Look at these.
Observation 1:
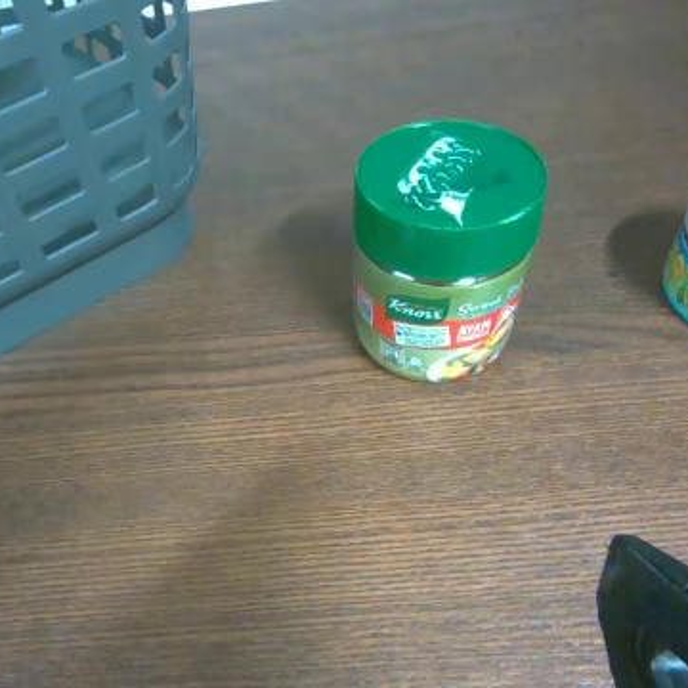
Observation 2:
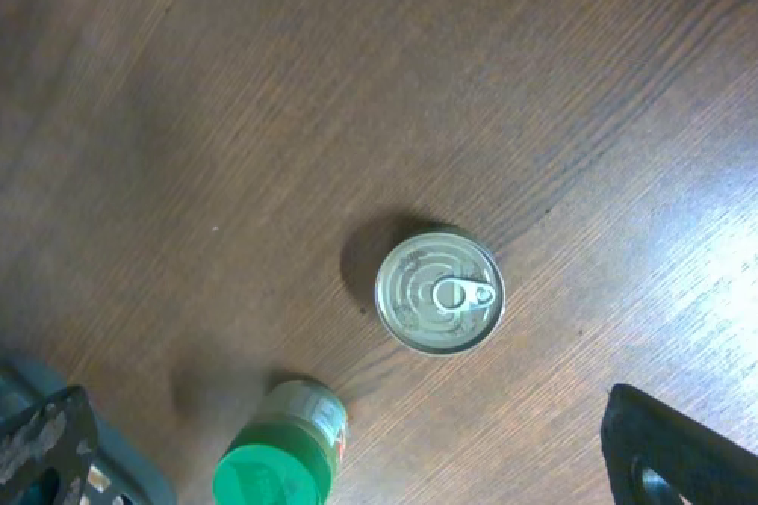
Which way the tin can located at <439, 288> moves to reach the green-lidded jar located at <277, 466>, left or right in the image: left.
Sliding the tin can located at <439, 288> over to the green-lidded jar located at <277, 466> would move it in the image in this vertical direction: down.
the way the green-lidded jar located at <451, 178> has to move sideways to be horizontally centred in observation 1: left.
